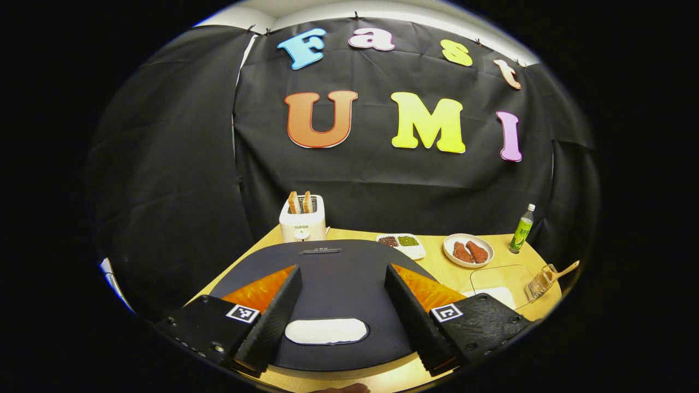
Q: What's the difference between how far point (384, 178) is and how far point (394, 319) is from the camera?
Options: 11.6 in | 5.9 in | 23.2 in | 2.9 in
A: 23.2 in
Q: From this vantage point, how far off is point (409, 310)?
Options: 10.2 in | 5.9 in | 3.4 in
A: 3.4 in
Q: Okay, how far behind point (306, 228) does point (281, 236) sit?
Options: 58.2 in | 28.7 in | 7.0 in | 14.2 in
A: 7.0 in
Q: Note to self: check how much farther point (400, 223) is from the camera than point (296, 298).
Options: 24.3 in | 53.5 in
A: 24.3 in
